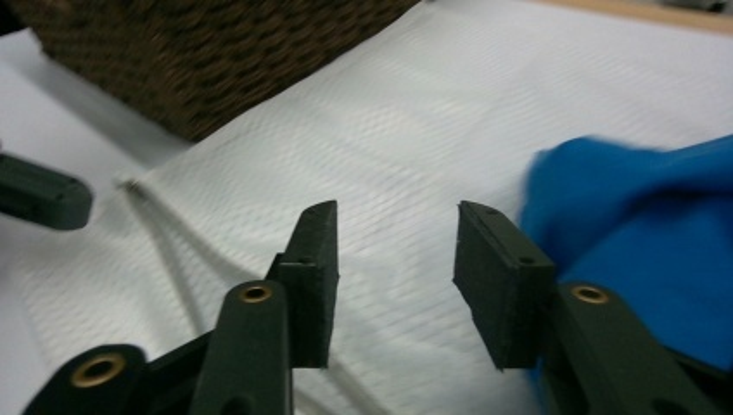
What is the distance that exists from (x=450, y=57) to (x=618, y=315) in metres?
0.282

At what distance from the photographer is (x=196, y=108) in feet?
0.809

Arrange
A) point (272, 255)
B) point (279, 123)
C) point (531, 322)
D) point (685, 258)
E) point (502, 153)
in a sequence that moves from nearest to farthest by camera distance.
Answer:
1. point (531, 322)
2. point (685, 258)
3. point (272, 255)
4. point (502, 153)
5. point (279, 123)

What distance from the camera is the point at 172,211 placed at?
217 millimetres

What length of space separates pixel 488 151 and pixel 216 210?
0.165 m

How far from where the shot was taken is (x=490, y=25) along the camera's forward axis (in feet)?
1.116

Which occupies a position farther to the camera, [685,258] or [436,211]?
[436,211]

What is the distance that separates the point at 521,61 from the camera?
0.295 m

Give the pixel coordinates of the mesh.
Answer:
(433, 111)

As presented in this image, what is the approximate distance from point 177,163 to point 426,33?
23.8cm

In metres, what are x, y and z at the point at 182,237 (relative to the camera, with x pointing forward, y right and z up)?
(0.203, -0.099, -0.017)

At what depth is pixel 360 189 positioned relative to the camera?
21.6 cm

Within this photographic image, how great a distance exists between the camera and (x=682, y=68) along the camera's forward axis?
27.4cm

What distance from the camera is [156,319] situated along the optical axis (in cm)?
17.2

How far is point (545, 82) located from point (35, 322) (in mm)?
336

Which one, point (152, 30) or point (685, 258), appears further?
point (152, 30)

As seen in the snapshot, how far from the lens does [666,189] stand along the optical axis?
14.4 centimetres

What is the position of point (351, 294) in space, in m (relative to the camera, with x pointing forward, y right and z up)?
(0.172, -0.006, -0.040)
